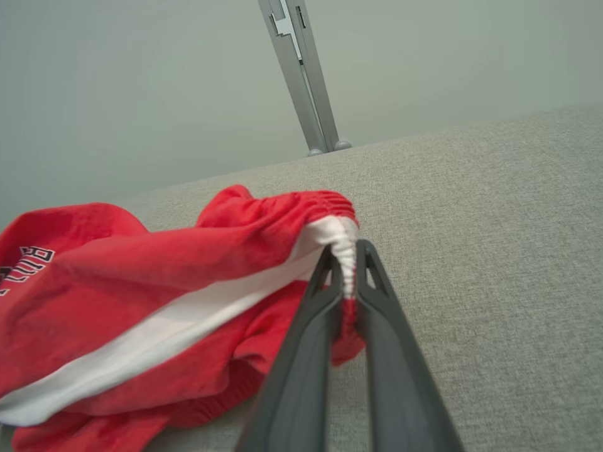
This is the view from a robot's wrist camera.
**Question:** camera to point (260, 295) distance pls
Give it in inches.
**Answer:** 5.0 inches

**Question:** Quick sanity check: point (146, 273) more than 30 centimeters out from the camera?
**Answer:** no

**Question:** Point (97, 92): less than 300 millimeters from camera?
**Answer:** no

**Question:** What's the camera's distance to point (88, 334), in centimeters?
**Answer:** 14.0 centimeters

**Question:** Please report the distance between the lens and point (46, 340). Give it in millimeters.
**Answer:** 140 millimeters

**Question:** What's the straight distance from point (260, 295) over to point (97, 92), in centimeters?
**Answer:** 64.7 centimeters

